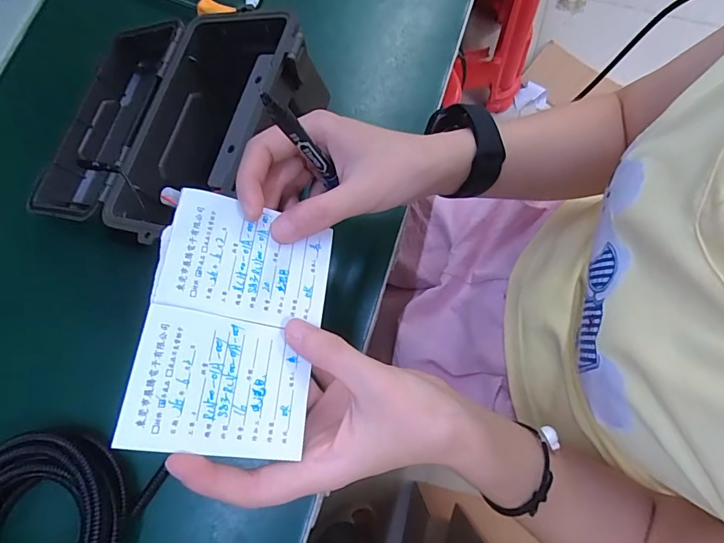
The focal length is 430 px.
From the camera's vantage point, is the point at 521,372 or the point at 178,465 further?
the point at 521,372

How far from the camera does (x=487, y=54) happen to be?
95.6 centimetres

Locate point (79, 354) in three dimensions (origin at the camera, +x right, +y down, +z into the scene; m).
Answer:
(-0.333, 0.098, 0.510)

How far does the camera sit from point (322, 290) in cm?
25.2

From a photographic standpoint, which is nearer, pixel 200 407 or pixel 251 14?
pixel 200 407

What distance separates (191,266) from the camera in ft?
0.74

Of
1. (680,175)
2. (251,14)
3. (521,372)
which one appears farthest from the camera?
(521,372)

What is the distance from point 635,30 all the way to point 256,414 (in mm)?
1449

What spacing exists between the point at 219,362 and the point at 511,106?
1.11 metres

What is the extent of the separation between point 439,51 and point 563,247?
8.65 inches

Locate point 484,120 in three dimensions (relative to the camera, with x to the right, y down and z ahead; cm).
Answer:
(8.3, -10.2, 29.4)

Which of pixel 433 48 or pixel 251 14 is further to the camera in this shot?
pixel 433 48

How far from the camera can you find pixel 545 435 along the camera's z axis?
11.15 inches

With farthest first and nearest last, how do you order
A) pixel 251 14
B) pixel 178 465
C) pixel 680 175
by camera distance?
1. pixel 251 14
2. pixel 680 175
3. pixel 178 465

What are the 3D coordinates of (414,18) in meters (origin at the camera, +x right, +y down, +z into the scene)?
(0.050, -0.242, 0.413)

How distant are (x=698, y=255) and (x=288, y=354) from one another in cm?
19.8

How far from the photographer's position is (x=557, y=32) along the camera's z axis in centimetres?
114.0

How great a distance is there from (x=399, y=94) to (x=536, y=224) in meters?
0.19

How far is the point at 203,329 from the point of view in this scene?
215 millimetres

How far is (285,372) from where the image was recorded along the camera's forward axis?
23.0 centimetres

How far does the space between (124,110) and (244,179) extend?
24.2cm

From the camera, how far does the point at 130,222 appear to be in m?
0.28

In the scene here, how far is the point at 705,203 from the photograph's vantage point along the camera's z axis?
0.19 meters
